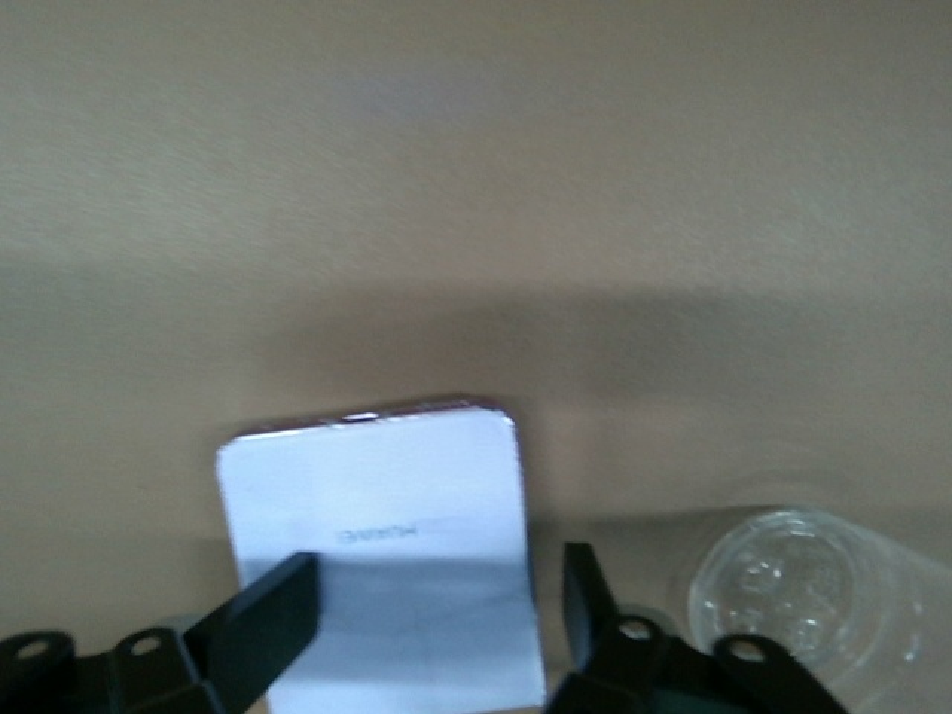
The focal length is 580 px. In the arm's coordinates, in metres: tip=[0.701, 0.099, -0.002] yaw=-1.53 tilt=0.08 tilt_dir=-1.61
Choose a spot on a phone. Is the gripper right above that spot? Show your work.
Phone: pixel (371, 507)
Where the gripper would land: (441, 568)
Gap right in the image ≈ -0.018 m
Gap up in the image ≈ 0.025 m
Image right, in the arm's axes = (cos(yaw), sin(yaw)) = (cos(-1.53), sin(-1.53)) = (0.041, -0.999)
Image up, in the arm's axes = (-sin(yaw), cos(yaw)) = (0.999, 0.041)
Move = gap right * image right + gap up * image up = -0.018 * (0.041, -0.999) + 0.025 * (0.999, 0.041) = (0.024, 0.019) m
New position = tip + move = (0.701, 0.099) + (0.024, 0.019) = (0.725, 0.118) m
Distance to move = sqrt(0.024^2 + 0.019^2) = 0.031 m
Lined up (within 0.02 m)? 0.031 >= 0.02, so no
